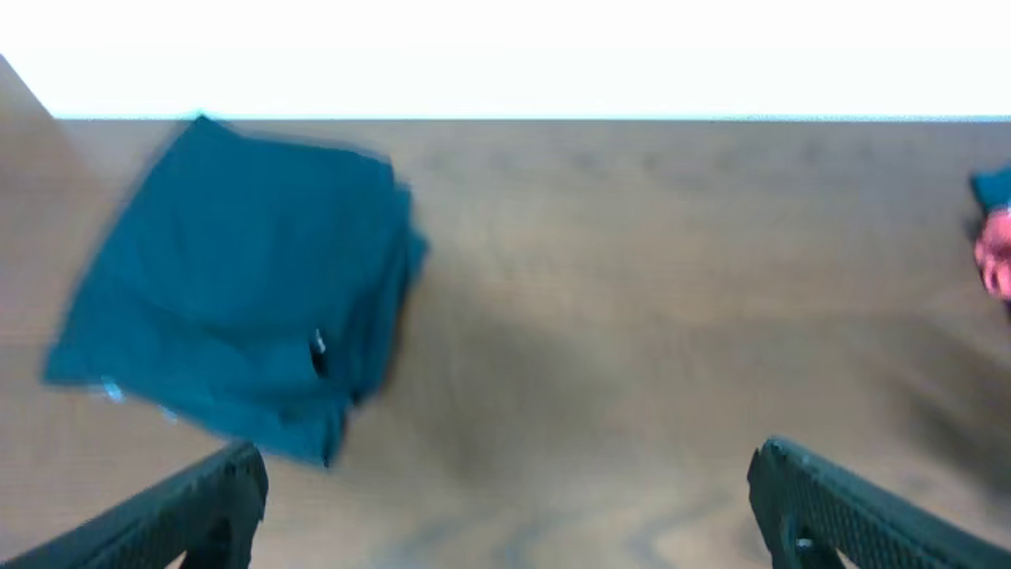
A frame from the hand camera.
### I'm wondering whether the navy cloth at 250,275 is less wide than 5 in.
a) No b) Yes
a)

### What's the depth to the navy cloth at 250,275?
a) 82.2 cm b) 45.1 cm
b)

